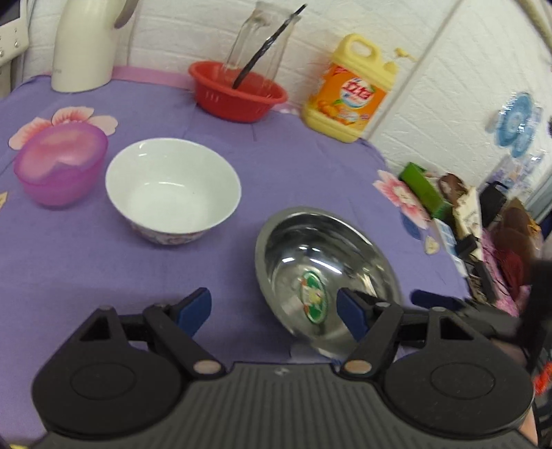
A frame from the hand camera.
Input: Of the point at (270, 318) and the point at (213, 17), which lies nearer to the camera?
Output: The point at (270, 318).
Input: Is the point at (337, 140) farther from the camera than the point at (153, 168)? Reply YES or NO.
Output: YES.
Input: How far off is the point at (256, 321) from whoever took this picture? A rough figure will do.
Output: 0.19 m.
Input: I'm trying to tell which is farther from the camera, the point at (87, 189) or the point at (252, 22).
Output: The point at (252, 22).
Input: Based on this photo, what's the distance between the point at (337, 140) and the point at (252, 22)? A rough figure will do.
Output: 0.32 m.
